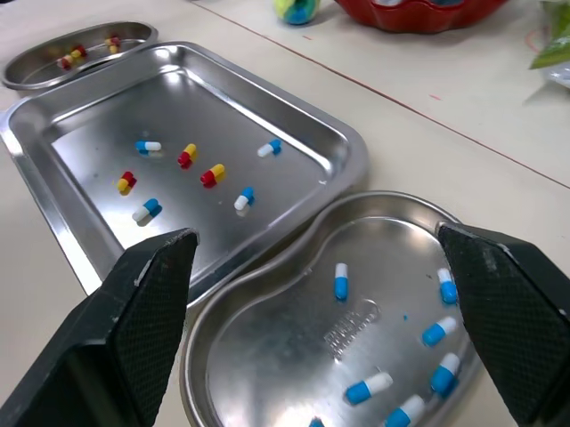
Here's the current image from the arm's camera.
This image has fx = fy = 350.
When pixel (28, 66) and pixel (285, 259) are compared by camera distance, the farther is pixel (28, 66).
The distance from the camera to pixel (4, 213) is 26.6 centimeters.
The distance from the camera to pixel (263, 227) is 24.1 centimeters.
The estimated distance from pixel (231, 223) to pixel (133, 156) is 12.6 centimeters.
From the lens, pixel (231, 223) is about 24.6 centimeters away.
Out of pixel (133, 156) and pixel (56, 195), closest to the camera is pixel (56, 195).
